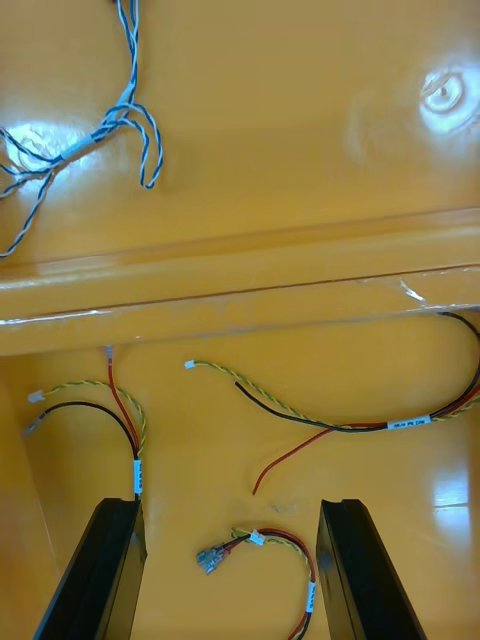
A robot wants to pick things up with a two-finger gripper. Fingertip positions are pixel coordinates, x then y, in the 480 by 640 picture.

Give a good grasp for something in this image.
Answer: [[123, 158], [155, 108]]

